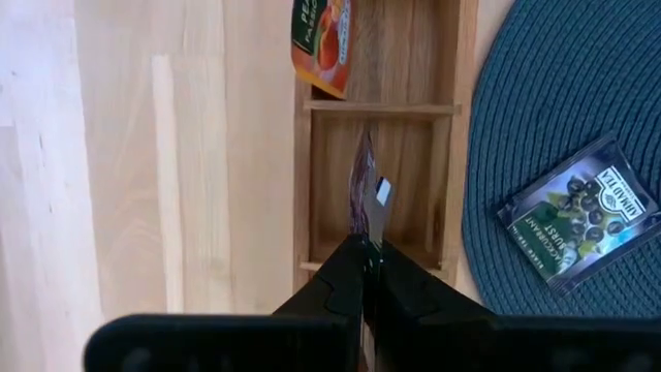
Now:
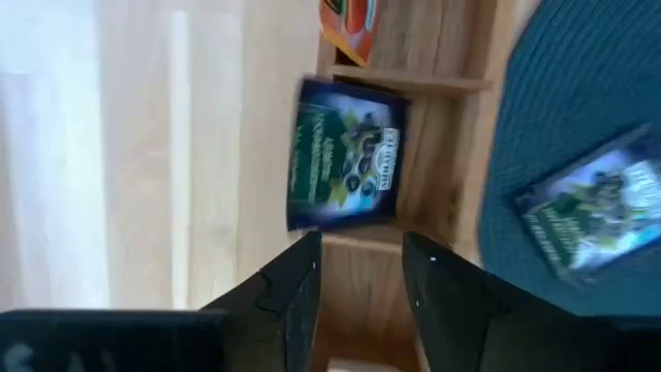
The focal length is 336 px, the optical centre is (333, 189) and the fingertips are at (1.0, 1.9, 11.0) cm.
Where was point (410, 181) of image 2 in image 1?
[395, 201]
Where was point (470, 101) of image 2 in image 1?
[443, 125]
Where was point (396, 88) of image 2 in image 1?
[372, 117]
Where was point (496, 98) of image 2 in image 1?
[466, 120]
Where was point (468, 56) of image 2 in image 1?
[437, 80]
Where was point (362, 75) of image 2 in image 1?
[338, 108]
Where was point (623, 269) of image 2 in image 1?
[604, 271]
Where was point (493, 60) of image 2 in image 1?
[460, 84]
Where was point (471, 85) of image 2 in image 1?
[442, 110]
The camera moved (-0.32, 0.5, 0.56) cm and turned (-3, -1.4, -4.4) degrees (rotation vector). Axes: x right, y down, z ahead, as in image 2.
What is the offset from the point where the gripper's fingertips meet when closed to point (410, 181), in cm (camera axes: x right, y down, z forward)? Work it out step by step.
Match in image 1: (395, 201)
Lens distortion: small
With the camera's turn undone = (395, 201) rotated by (3, 1.4, 4.4) degrees = (403, 188)
Parallax in x = 403 − 410 = -7 px, too small to triangulate
Depth ≈ 19.4 cm
Right of the camera = (x − centre x) × depth / focal length = (410 − 333) × 19.4 / 336 = 4.4 cm
Down from the camera = (y − centre y) × depth / focal length = (181 − 189) × 19.4 / 336 = -0.5 cm
Offset = (right, down, depth) − fingertips = (4.4, -0.5, 19.4) − (1.0, 1.9, 11.0) = (3.4, -2.4, 8.4) cm
Between the fingers? no
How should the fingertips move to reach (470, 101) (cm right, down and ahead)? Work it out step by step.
Match in image 1: (443, 125)
Lens distortion: small
With the camera's turn undone = (443, 125) rotated by (3, 1.4, 4.4) degrees = (459, 115)
Parallax in y = 115 − 101 = 14 px
Pixels from centre = 115 − 189 = -74 px
Depth = (focal length × move down − pixels from centre × move ahead) / parallax = (336 × 0.5 − (-74) × 0.56) / 14 = (168 − (-41.44)) / 14 = 209.44 / 14 = 15.0 cm
Right of the camera = (x − centre x) × depth / focal length = (470 − 333) × 15.0 / 336 = 6.1 cm
Down from the camera = (y − centre y) × depth / focal length = (101 − 189) × 15.0 / 336 = -3.9 cm
Offset = (right, down, depth) − fingertips = (6.1, -3.9, 15.0) − (1.0, 1.9, 11.0) = (5.1, -5.8, 4.0) cm
Between the fingers? no
